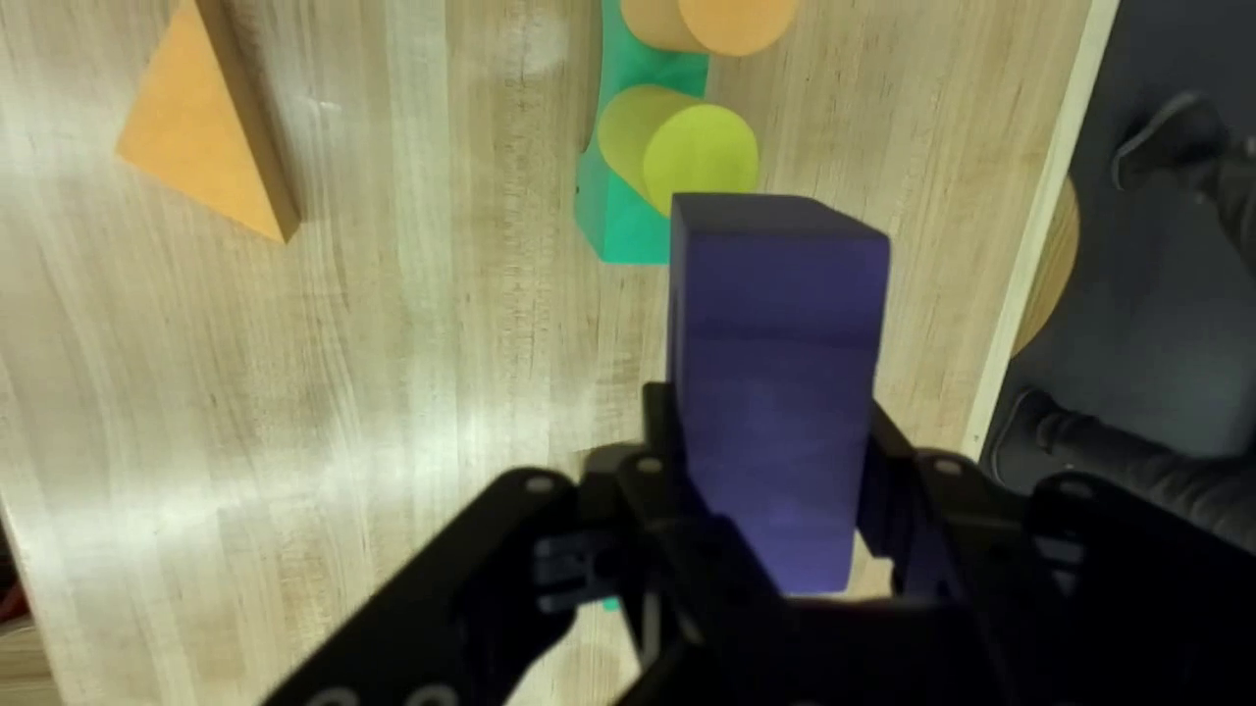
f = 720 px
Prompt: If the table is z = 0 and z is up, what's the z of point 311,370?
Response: 0.0 cm

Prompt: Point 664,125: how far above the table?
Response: 15.7 cm

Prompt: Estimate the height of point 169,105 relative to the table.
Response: 3.9 cm

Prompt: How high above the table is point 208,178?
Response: 3.9 cm

